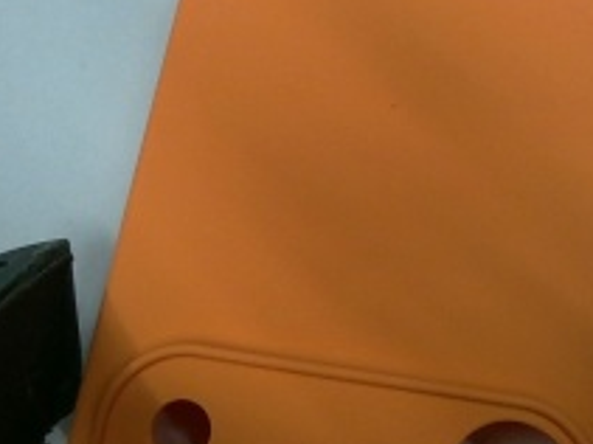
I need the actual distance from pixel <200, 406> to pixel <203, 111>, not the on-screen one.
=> 39 mm
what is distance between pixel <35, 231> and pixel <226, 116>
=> 41 mm
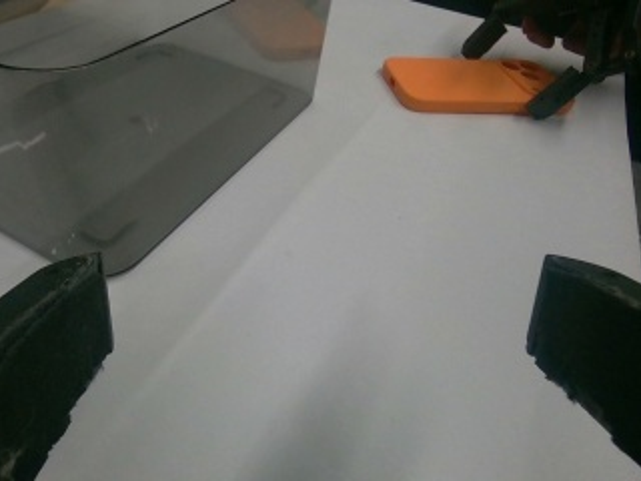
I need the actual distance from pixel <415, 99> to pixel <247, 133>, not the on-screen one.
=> 154 mm
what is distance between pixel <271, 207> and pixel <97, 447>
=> 144 mm
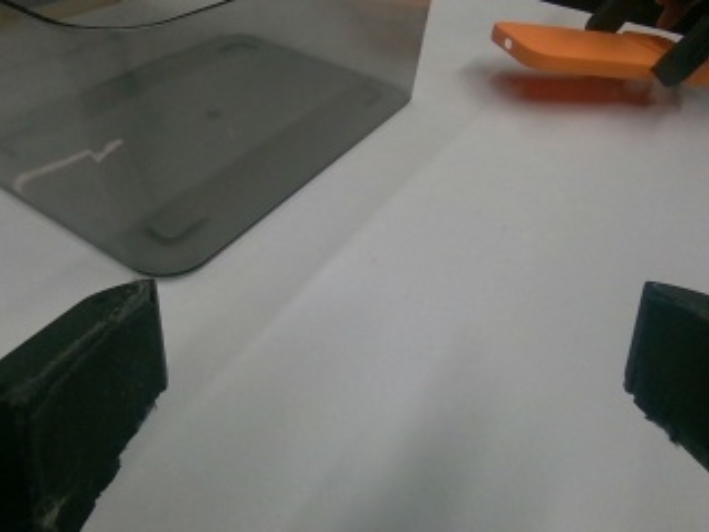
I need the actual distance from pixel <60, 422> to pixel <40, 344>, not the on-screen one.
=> 12 mm
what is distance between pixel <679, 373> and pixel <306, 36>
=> 175 mm
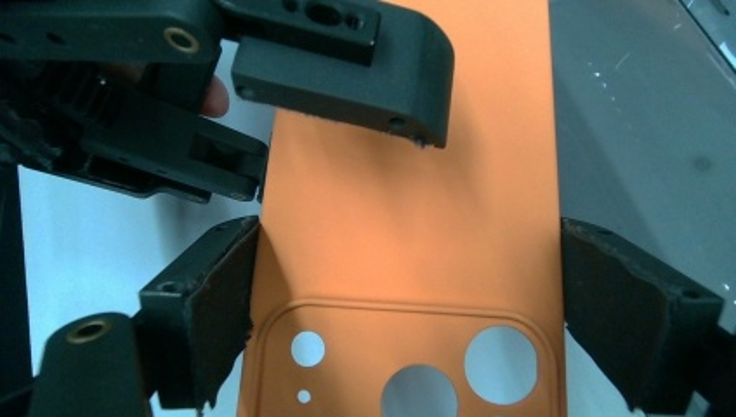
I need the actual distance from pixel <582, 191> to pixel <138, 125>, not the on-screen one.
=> 178 mm
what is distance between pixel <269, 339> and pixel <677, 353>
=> 70 mm
